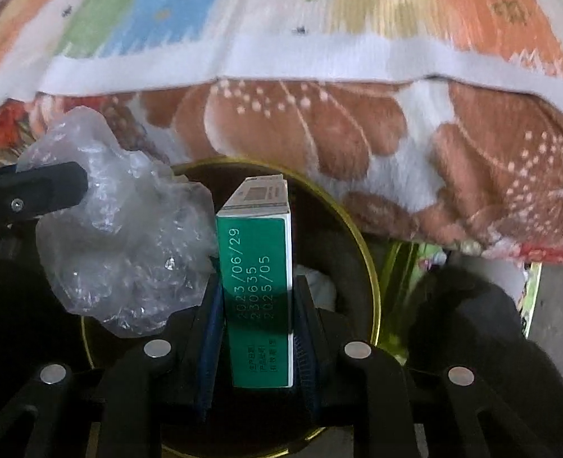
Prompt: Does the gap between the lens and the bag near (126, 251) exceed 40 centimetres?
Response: no

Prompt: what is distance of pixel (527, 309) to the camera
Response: 42.1 centimetres

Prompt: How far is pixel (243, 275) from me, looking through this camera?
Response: 11.2 centimetres

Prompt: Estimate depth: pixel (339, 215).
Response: 25.0 centimetres

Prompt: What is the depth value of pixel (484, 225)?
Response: 25.9 centimetres

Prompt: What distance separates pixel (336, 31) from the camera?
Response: 22.2 centimetres

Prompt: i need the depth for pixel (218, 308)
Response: 10.5 centimetres

